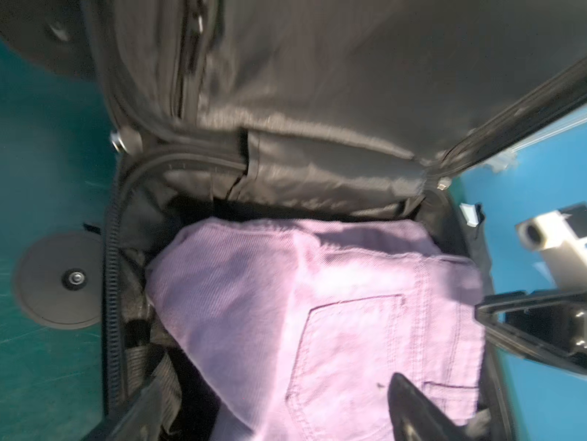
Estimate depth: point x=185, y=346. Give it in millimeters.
It's 136 mm away.

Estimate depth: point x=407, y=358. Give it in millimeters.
It's 261 mm away.

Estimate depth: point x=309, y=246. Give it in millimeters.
It's 207 mm away.

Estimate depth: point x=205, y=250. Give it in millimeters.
It's 152 mm away.

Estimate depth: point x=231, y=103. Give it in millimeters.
It's 140 mm away.

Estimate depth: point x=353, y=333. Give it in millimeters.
It's 234 mm away.

